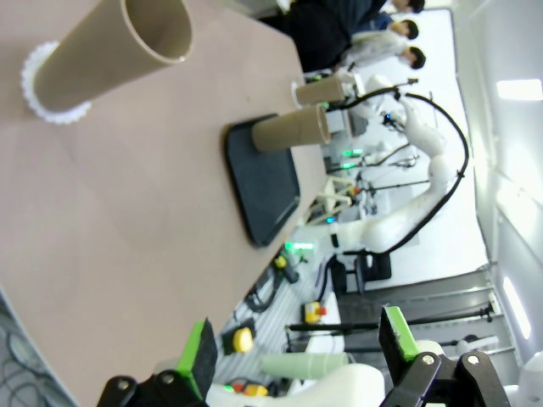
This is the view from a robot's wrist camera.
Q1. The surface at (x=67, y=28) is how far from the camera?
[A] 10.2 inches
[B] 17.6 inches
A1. [A]

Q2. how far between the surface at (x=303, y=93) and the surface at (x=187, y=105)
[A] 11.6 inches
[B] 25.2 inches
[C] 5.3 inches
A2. [B]

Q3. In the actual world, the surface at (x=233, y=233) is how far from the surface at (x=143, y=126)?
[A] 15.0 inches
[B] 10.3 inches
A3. [B]

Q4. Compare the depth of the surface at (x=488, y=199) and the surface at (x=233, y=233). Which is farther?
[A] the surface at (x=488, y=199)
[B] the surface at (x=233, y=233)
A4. [A]

